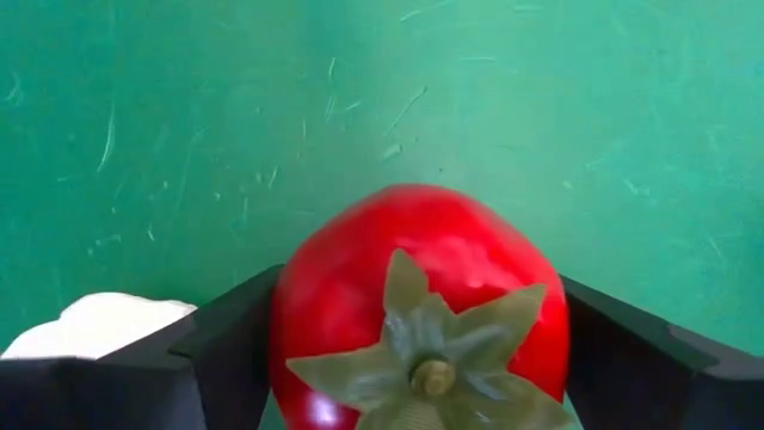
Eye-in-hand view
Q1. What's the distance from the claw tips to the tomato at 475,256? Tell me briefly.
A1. The tomato at 475,256 is located 3.5 centimetres from the end effector's fingertips.

